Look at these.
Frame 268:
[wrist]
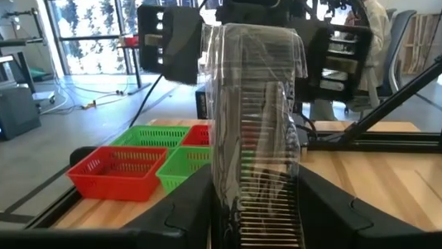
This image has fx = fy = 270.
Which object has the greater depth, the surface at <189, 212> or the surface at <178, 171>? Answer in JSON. {"estimate": "surface at <178, 171>"}
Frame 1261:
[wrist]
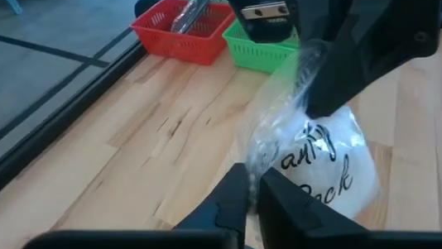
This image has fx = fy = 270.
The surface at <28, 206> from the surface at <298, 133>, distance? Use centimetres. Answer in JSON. {"estimate_cm": 32.4}
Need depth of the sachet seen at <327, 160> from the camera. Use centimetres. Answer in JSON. {"estimate_cm": 11.3}
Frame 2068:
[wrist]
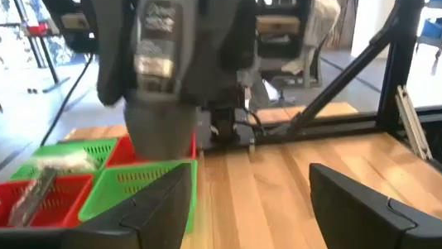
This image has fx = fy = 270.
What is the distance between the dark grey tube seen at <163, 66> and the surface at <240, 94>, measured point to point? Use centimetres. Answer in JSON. {"estimate_cm": 39.5}
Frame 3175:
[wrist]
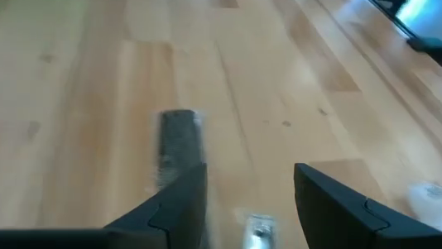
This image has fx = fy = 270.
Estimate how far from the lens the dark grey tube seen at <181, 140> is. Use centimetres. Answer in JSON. {"estimate_cm": 18.6}
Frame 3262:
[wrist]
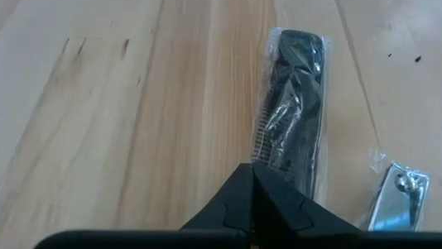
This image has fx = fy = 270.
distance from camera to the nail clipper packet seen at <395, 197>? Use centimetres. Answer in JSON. {"estimate_cm": 11.1}
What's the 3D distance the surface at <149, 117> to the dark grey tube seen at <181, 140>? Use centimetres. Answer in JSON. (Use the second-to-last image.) {"estimate_cm": 3.1}
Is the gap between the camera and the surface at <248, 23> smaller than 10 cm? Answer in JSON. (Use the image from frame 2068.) {"estimate": false}
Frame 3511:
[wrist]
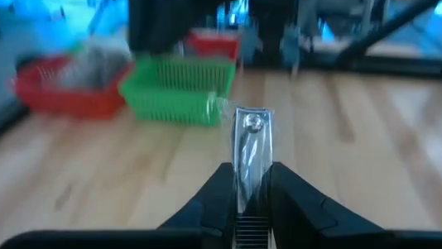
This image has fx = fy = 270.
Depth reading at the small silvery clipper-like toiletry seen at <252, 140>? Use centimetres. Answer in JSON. {"estimate_cm": 10.0}
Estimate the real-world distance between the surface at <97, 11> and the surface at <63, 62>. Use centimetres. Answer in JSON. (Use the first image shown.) {"estimate_cm": 114.6}
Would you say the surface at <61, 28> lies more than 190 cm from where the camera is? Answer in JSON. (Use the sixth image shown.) {"estimate": true}
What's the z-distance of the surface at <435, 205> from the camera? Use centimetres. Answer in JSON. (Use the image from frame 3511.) {"estimate_cm": 28.2}
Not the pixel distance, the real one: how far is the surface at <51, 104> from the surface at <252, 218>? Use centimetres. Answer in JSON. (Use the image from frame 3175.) {"estimate_cm": 15.8}
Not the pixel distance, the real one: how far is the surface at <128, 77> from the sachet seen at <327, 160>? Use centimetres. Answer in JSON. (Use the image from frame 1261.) {"estimate_cm": 39.5}
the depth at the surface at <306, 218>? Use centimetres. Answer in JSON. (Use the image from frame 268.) {"estimate_cm": 8.3}
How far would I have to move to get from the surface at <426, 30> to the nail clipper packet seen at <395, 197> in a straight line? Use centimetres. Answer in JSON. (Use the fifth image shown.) {"estimate_cm": 12.8}
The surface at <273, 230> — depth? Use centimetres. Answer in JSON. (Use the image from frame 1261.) {"estimate_cm": 7.8}
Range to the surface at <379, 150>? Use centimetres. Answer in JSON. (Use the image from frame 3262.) {"estimate_cm": 12.7}
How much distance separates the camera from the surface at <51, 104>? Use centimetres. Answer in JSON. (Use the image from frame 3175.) {"estimate_cm": 19.1}
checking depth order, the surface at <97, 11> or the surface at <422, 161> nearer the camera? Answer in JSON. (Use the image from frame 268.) {"estimate": "surface at <422, 161>"}
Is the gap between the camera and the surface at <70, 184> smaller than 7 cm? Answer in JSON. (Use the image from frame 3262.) {"estimate": false}
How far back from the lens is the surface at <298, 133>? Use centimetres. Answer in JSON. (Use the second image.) {"estimate_cm": 10.5}
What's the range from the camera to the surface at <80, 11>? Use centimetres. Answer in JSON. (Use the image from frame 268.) {"estimate_cm": 465.6}
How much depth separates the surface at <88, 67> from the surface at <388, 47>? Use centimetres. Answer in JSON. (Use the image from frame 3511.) {"estimate_cm": 16.0}
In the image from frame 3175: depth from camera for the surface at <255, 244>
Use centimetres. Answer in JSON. {"estimate_cm": 13.5}
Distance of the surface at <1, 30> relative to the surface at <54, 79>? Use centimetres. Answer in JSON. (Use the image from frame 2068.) {"estimate_cm": 98.2}
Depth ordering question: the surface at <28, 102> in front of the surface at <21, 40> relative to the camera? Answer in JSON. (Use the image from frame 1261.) {"estimate": true}
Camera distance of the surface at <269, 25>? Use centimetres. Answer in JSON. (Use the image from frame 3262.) {"estimate_cm": 17.4}
